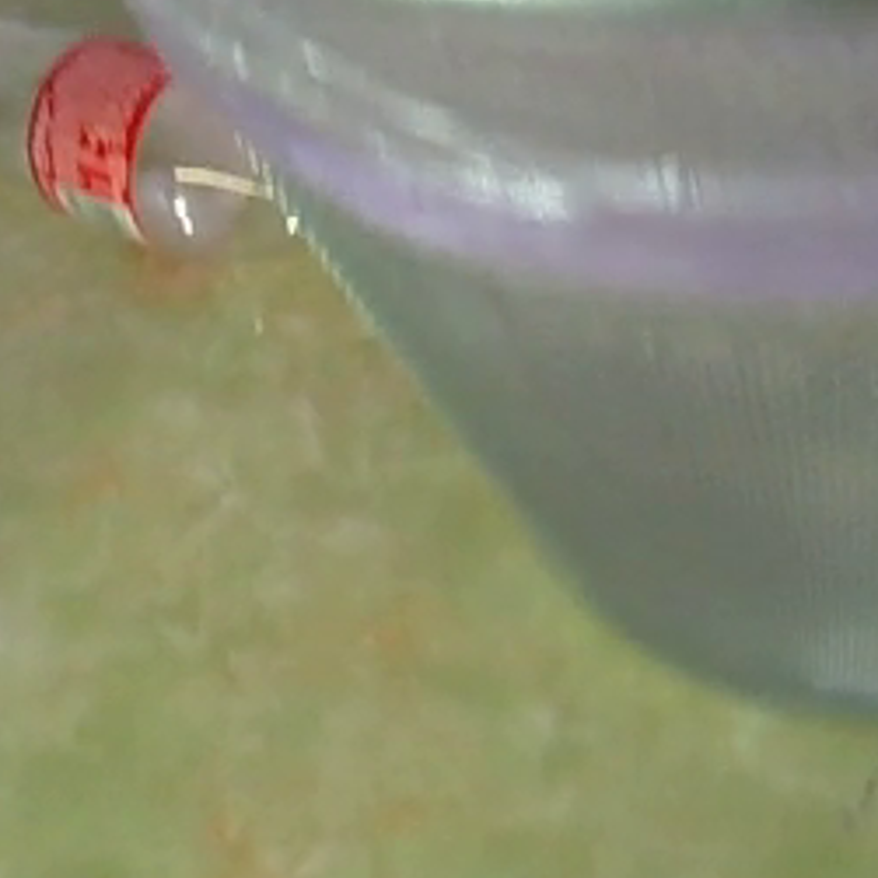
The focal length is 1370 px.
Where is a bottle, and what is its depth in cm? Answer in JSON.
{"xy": [78, 113], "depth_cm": 42.5}
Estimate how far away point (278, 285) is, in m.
0.452
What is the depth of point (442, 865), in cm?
35.0
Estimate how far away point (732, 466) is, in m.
0.211
